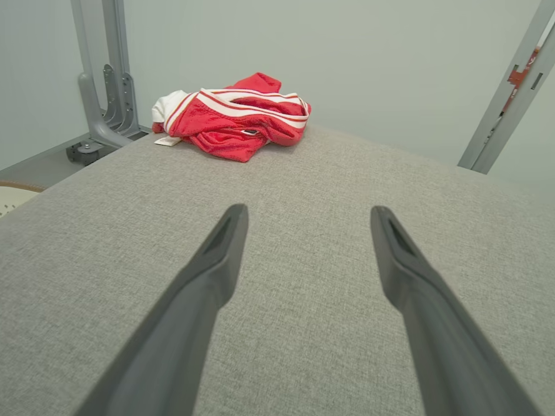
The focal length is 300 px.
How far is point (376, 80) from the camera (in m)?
0.715
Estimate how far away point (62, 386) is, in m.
0.160
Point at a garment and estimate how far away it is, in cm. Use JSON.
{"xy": [228, 120], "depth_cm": 36.8}
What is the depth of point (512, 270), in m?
0.270
